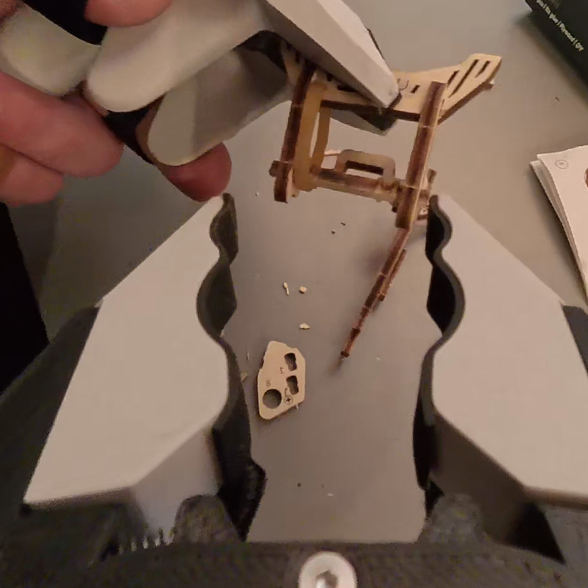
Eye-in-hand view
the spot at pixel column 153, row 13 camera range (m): 0.12
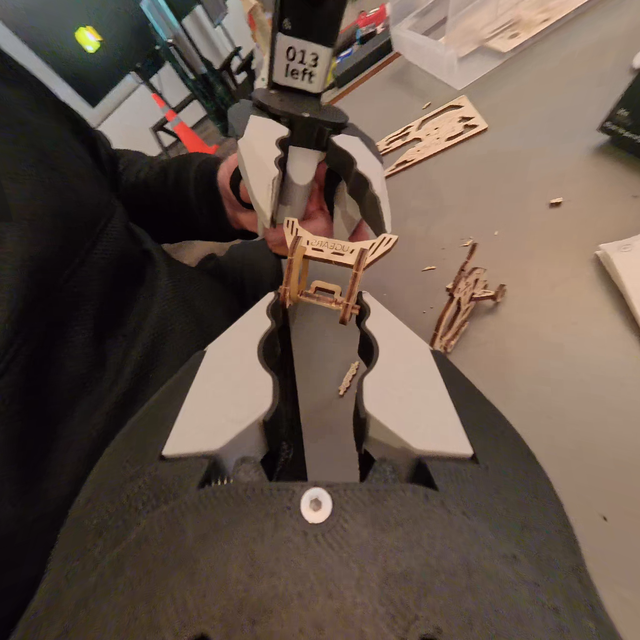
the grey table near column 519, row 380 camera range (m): 0.18
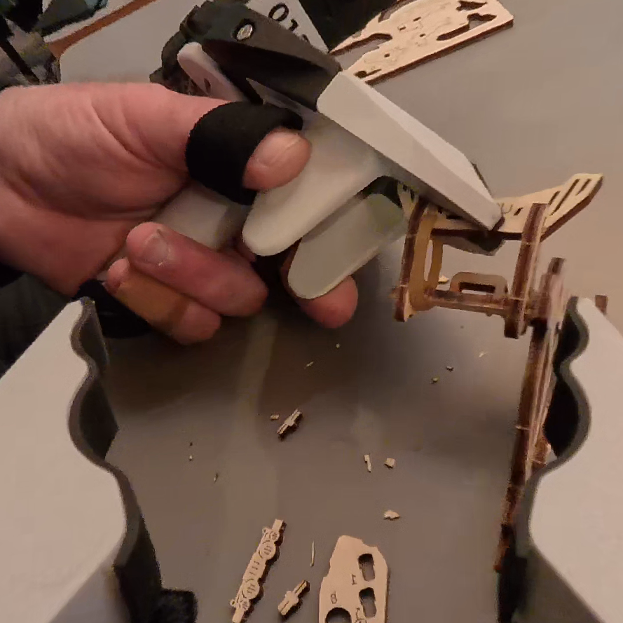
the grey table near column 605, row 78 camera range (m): 0.27
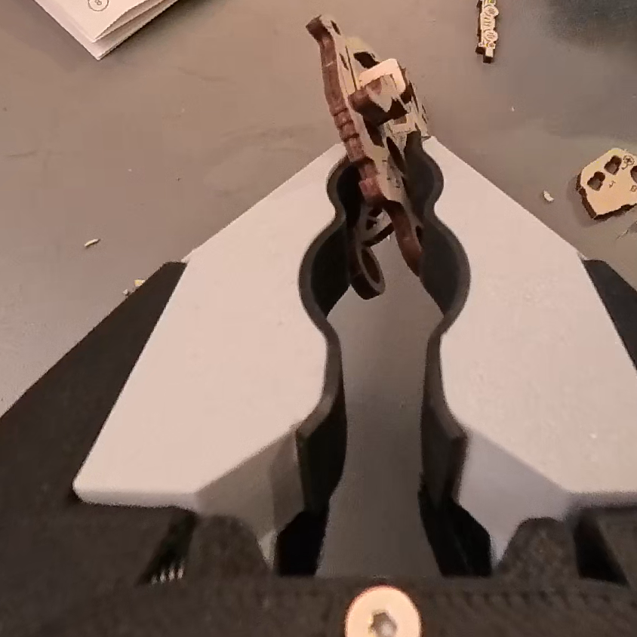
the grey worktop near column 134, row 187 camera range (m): 0.19
